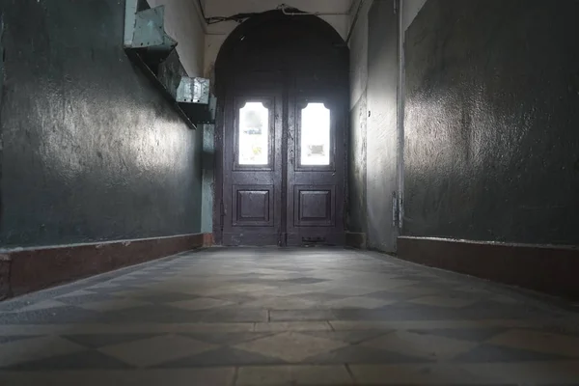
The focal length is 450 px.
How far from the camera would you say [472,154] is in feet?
8.29

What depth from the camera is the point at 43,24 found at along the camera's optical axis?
193 centimetres

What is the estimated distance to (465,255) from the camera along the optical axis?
2.55 meters

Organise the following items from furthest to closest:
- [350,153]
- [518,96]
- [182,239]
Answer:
1. [350,153]
2. [182,239]
3. [518,96]

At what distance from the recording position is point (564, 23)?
177cm

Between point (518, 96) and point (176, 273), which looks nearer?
point (518, 96)

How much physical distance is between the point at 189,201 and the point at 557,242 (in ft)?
13.8

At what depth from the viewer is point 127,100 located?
118 inches

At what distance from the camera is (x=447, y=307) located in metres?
1.60

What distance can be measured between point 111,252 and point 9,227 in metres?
1.00

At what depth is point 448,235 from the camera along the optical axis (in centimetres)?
285

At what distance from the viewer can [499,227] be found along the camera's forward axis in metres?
2.22

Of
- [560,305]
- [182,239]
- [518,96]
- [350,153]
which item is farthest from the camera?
[350,153]

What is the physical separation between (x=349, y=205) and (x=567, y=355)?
5.46 metres

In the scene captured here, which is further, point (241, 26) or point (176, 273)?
point (241, 26)

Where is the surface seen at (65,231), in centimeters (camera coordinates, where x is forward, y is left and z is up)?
(216, 107, -18)

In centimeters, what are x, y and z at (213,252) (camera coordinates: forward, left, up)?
(486, 81, -64)

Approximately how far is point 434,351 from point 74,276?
1821mm

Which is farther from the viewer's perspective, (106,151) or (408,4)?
(408,4)

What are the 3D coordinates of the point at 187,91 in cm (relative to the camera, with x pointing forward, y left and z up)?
(443, 100, 100)

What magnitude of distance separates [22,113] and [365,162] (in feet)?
13.6

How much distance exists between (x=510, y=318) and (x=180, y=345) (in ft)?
3.29

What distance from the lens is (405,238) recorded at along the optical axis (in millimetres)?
3629
